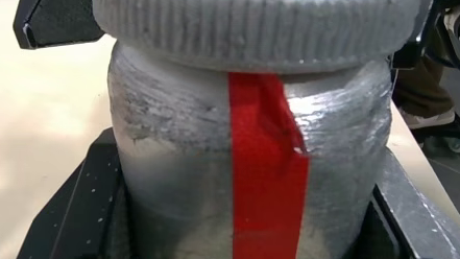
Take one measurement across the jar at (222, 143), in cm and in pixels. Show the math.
True size ≈ 4.1 cm
Endpoints: (118, 143), (385, 143)
Size in pixels = 385 - 118 = 267 px
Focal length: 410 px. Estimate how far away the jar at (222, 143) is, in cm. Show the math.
Depth = focal length × true size / size in pixels = 410 × 4.1 / 267 = 6.3 cm
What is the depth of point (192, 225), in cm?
6.1
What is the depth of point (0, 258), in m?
0.23
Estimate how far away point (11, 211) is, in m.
0.27
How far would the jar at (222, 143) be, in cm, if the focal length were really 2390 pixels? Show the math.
Depth = focal length × true size / size in pixels = 2390 × 4.1 / 267 = 36.7 cm
